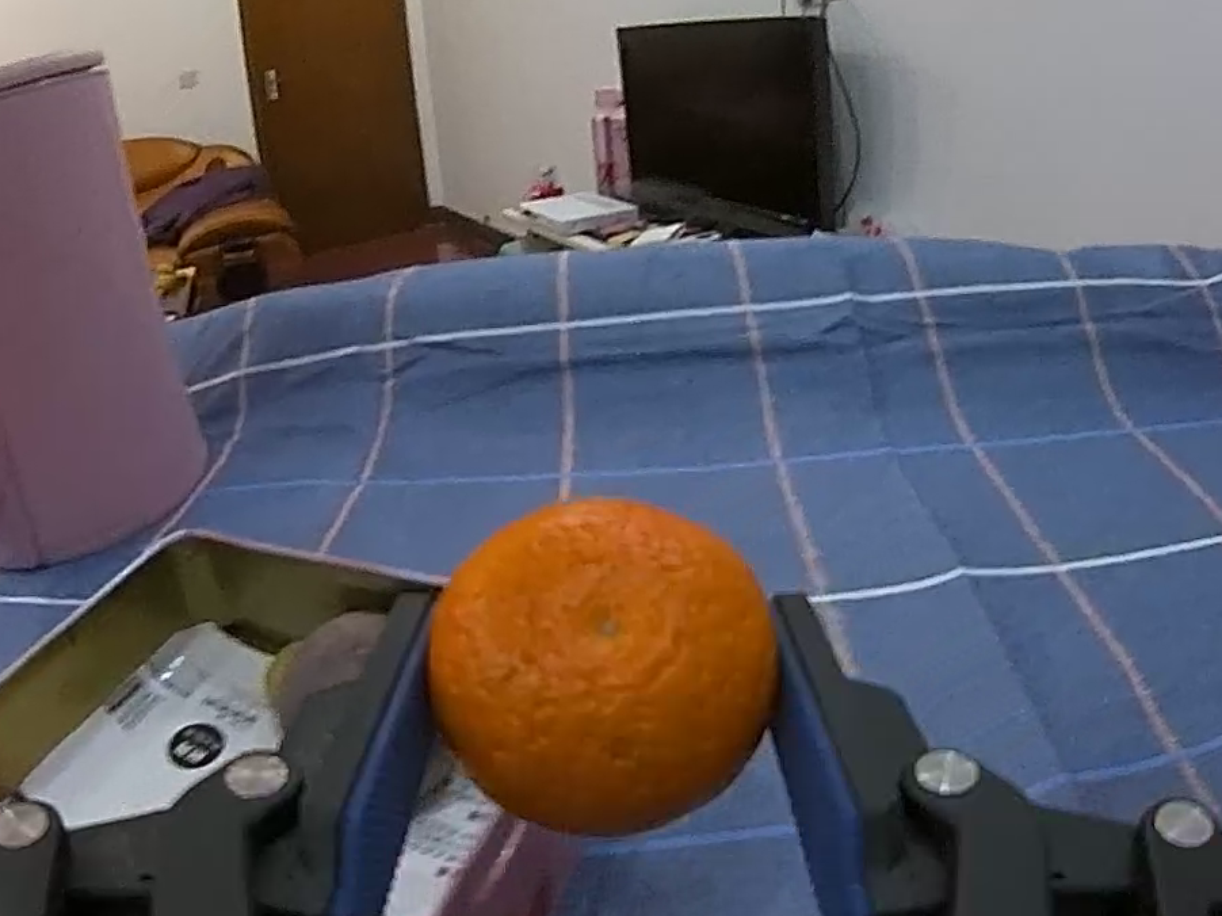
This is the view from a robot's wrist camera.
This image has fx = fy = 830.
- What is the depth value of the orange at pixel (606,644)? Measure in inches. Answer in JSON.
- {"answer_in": 3.7}
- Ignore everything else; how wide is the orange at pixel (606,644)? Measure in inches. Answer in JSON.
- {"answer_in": 1.7}
